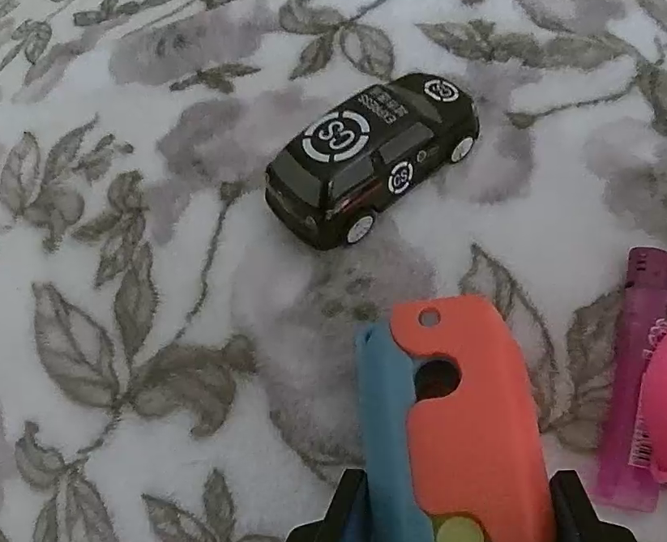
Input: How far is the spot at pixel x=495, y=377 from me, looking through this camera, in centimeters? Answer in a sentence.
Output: The camera is separated from the spot at pixel x=495, y=377 by 10.1 cm.
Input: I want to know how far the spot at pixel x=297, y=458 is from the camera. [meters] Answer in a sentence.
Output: The estimated depth of the spot at pixel x=297, y=458 from the camera is 0.130 m.
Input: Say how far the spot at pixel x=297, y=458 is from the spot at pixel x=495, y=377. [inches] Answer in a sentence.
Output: In the real scene, the spot at pixel x=297, y=458 and the spot at pixel x=495, y=377 are separated by 2.4 in, point to point.
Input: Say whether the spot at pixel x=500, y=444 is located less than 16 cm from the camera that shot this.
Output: yes
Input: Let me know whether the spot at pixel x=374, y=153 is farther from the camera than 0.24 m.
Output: no
